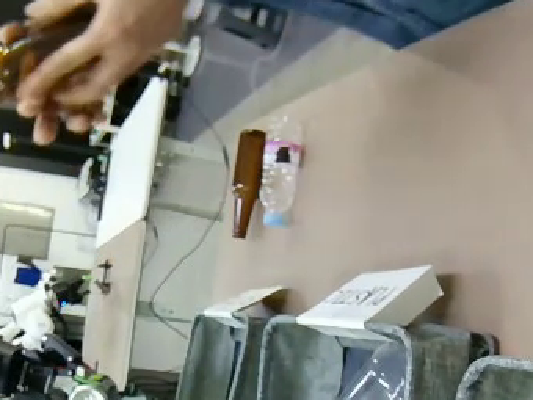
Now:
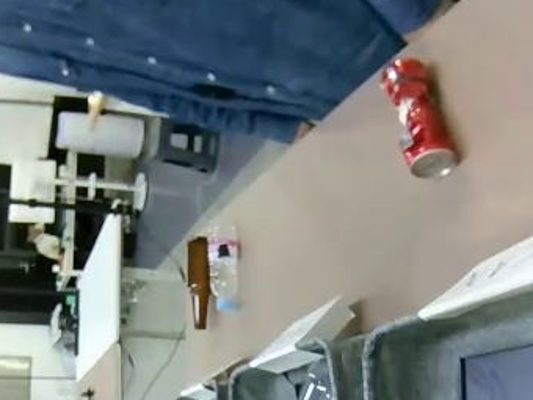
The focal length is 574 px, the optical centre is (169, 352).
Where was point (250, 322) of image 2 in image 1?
[300, 248]
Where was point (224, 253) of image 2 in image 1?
[284, 158]
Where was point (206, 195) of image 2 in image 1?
[262, 70]
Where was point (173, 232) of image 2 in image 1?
[219, 103]
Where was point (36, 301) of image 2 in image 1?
[67, 156]
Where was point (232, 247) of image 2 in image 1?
[295, 152]
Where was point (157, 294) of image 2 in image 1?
[195, 170]
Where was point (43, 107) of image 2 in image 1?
out of view
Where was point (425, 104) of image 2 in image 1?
out of view
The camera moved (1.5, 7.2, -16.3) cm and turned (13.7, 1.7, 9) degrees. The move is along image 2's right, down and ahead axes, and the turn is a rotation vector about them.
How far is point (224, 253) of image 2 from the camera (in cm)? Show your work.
In image 1: (284, 158)
Lens distortion: too large to triangulate
Depth by eye ≈ 106.3 cm
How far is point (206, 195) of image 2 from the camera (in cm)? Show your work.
In image 1: (262, 70)
Lens distortion: too large to triangulate
Depth by eye ≈ 374.2 cm
